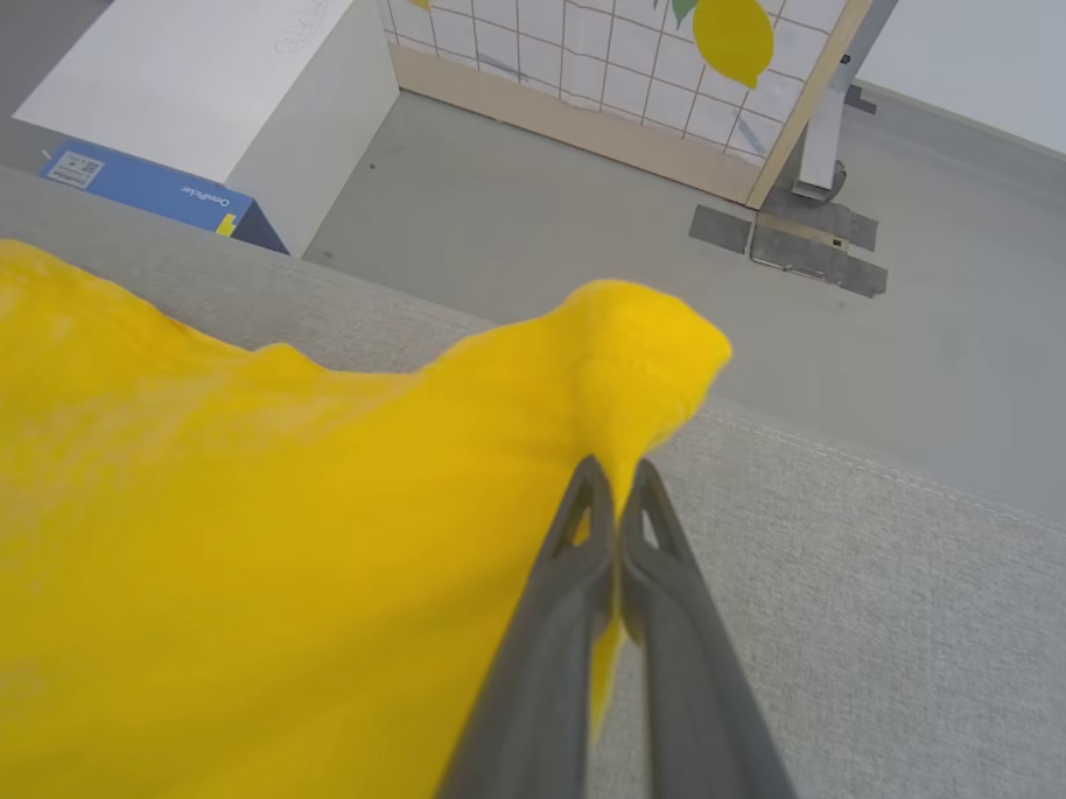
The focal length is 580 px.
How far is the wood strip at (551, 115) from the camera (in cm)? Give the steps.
Physical span: about 45.6 cm
Endpoints: (393, 62), (752, 184)
Apparent span = sqrt((752 - 393)^2 + (184 - 62)^2) = 379 px
Depth = focal length * physical span / apparent span = 580 * 45.6 / 379 = 69.8 cm
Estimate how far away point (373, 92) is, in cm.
66.8
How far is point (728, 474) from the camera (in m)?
0.234
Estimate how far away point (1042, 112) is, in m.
0.696
